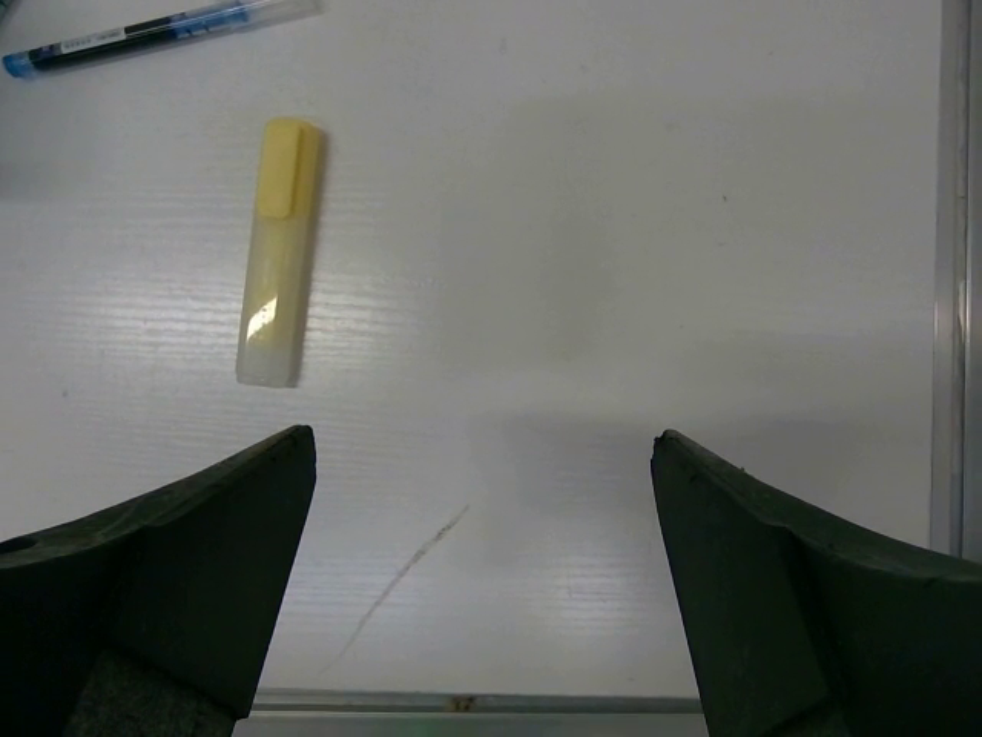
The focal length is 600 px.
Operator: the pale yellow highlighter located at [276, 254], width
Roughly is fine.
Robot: It measures about 3 cm.
